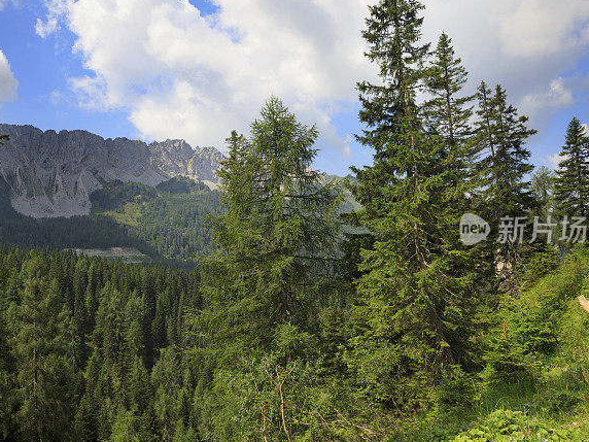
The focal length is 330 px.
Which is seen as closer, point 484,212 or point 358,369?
point 358,369

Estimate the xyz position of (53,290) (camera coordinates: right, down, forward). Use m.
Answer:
(-17.56, 5.02, 23.20)

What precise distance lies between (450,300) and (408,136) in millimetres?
5518

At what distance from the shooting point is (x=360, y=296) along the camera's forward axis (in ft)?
45.0

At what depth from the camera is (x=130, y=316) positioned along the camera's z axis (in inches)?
2972

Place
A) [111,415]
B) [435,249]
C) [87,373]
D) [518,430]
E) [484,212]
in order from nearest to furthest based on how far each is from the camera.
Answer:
[518,430] < [435,249] < [484,212] < [111,415] < [87,373]

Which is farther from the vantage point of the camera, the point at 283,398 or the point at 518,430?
the point at 283,398

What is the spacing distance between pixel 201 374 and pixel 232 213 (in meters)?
63.5

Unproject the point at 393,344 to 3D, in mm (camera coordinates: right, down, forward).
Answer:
(3337, 4199, 11453)

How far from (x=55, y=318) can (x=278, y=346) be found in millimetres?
21545

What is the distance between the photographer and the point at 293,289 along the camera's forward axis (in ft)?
39.6

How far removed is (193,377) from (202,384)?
8.88 metres

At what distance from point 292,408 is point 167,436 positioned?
4941 cm

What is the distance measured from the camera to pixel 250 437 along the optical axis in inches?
321

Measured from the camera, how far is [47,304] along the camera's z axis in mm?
21991

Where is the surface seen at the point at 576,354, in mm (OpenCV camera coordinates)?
(6491, 3109, 8058)

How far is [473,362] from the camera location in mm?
11002

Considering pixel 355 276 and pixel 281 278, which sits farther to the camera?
pixel 355 276

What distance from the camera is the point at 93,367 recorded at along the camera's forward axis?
193ft

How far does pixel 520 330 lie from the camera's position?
941 cm

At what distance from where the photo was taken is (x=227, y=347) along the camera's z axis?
474 inches

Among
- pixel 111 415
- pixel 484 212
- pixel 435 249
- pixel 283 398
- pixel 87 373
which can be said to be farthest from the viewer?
pixel 87 373

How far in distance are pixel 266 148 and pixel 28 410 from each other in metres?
22.9
